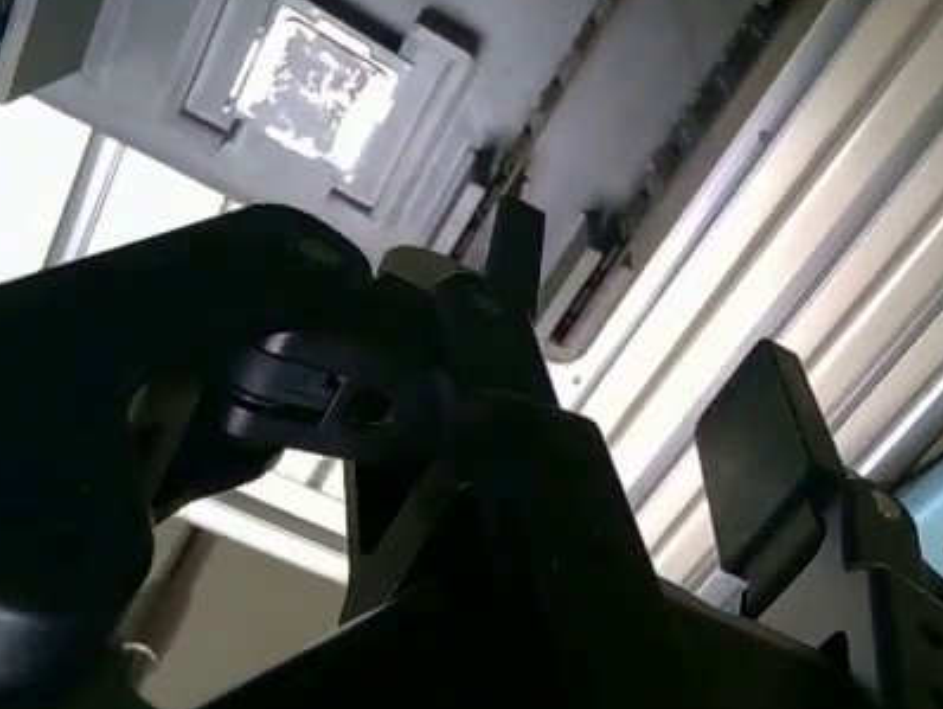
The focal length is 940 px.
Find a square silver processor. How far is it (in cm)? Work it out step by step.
Pixel: (313, 86)
Edge pixels: (252, 50), (382, 123)
Size in pixels = √((382 − 252)² + (123 − 50)²) = 149 px
Physical size ≈ 3.6 cm
Depth = focal length × physical size / size in pixels = 940 × 3.6 / 149 = 22.7 cm
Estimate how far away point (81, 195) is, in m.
0.272
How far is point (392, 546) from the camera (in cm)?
9.8
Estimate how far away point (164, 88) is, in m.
0.247
